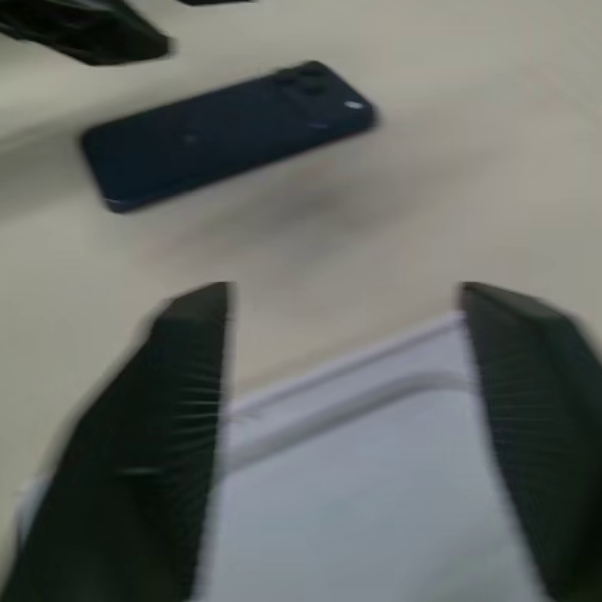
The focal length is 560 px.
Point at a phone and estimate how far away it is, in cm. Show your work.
Location: (150, 157)
Opposite edges: (93, 174), (353, 90)
Span in pixels = √((353 - 93)² + (174 - 90)²) = 273 px
True span ≈ 14.7 cm
Depth = focal length × true span / span in pixels = 560 × 14.7 / 273 = 30.2 cm
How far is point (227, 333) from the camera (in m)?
0.092
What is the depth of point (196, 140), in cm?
29.3
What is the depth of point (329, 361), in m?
0.194
